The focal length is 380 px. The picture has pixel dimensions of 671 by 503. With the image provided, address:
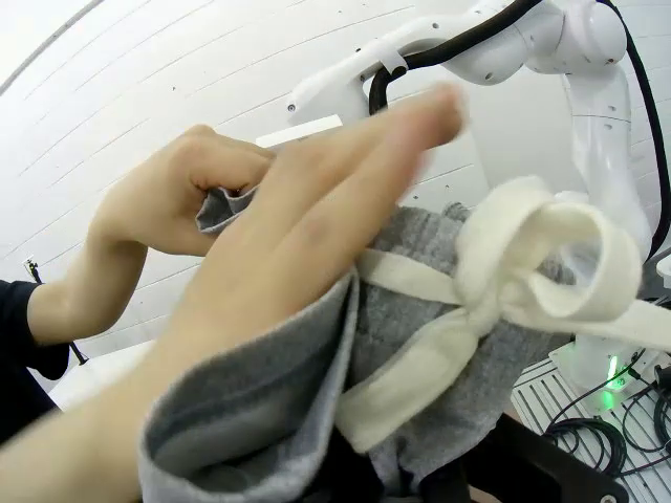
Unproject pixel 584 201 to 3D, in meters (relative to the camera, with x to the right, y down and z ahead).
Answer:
(0.414, -0.089, 0.525)

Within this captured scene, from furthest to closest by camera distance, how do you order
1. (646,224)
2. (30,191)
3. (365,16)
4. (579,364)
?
1. (30,191)
2. (365,16)
3. (579,364)
4. (646,224)

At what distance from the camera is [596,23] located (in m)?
0.406

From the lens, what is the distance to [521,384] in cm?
72.7

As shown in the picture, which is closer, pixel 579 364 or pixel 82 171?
pixel 579 364

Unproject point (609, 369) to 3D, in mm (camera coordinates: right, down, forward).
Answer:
(535, 219, 573)

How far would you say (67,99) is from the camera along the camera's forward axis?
1.454m

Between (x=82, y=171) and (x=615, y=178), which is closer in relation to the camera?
(x=615, y=178)

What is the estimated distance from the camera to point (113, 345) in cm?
192.6

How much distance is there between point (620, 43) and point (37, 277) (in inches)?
86.15

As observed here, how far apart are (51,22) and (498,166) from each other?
2.358 m

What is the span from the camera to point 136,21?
4.418ft

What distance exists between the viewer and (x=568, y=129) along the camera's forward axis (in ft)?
4.761

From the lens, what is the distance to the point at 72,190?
5.320 ft

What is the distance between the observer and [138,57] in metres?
1.411

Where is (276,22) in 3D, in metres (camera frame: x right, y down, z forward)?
(-0.241, -0.993, 1.393)

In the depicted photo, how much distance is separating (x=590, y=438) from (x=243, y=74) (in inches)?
66.40

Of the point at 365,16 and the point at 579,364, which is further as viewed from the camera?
the point at 365,16

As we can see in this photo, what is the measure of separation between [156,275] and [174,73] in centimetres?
97.1

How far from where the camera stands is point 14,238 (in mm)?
1713

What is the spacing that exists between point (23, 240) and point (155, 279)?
3.180ft

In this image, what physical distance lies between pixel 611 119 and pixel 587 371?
0.476 meters

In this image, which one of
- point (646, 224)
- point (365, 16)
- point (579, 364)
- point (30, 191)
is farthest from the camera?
point (30, 191)
